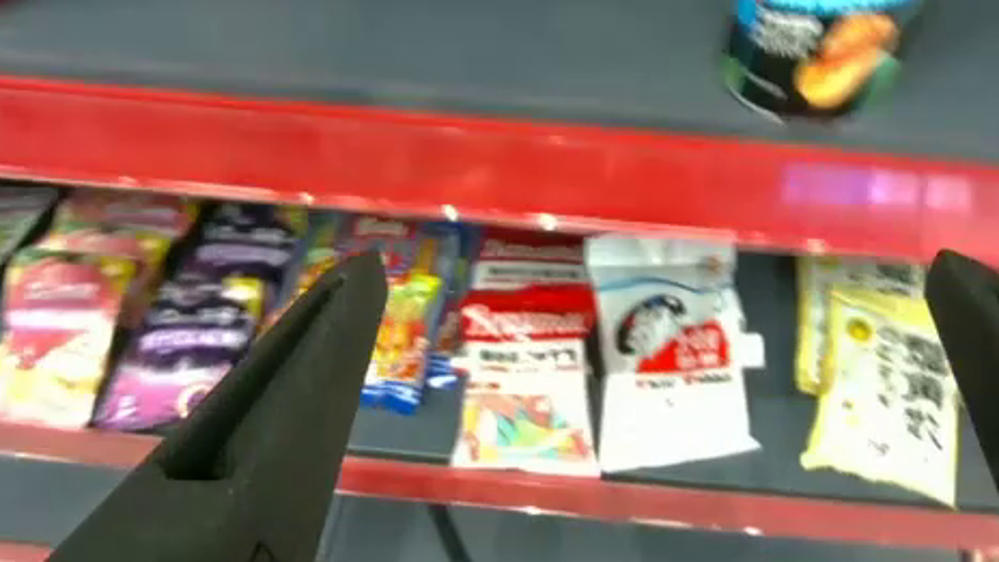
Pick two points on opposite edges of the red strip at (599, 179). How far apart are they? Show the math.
Actual span ≈ 3.9 cm
Edge pixels: (596, 229), (604, 128)
Apparent span = √((604 − 596)² + (229 − 128)²) = 101 px
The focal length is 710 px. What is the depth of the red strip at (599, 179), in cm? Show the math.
Depth = focal length × actual span / apparent span = 710 × 3.9 / 101 = 27.4 cm
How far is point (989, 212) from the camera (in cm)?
26.5
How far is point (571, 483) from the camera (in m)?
0.622
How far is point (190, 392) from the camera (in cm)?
63.2
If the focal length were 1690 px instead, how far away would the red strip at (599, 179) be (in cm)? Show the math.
Depth = focal length × actual span / apparent span = 1690 × 3.9 / 101 = 65.3 cm
